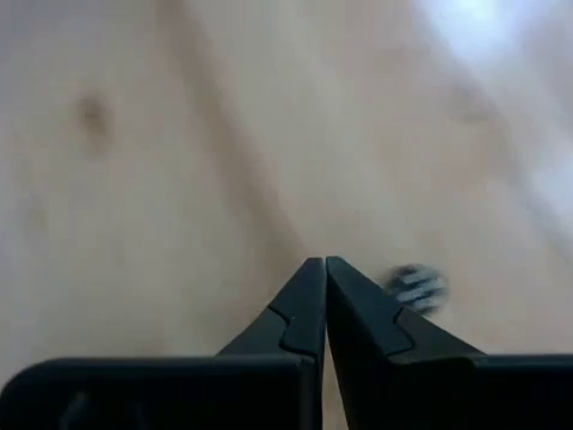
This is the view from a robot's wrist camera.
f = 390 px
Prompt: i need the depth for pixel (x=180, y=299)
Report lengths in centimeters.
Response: 12.6 cm

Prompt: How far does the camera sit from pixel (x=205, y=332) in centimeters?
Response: 12.4 cm

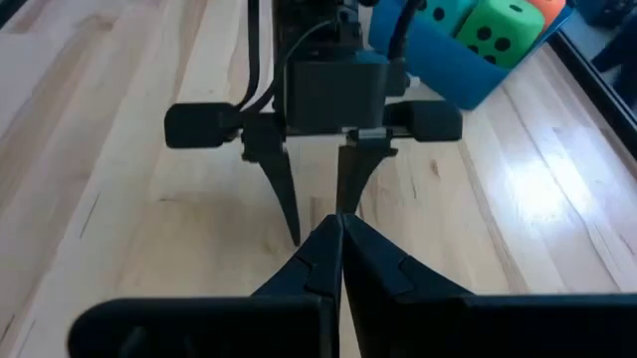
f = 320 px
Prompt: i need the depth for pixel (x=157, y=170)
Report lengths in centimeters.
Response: 27.0 cm

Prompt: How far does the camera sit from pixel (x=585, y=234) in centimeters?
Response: 31.2 cm

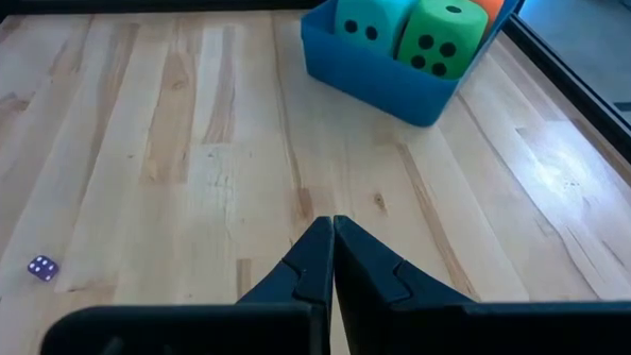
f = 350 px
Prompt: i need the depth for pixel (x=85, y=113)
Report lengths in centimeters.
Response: 36.1 cm

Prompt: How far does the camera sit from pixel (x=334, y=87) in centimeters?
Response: 41.6 cm

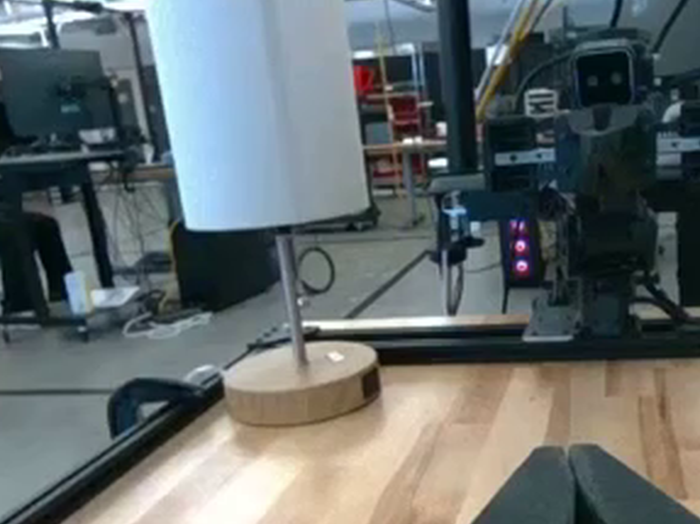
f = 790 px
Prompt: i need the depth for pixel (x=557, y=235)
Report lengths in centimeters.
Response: 74.7 cm

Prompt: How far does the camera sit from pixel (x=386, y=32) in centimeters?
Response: 462.1 cm

